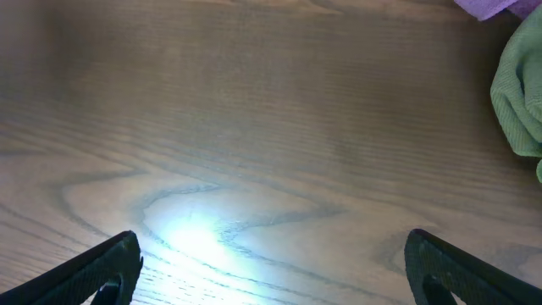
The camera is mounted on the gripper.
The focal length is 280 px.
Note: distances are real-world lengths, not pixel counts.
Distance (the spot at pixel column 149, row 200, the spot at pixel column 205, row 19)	19 centimeters
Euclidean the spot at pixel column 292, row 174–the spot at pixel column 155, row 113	15 centimeters
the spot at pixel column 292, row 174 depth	25 centimeters
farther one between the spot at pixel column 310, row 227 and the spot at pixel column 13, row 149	the spot at pixel column 13, row 149
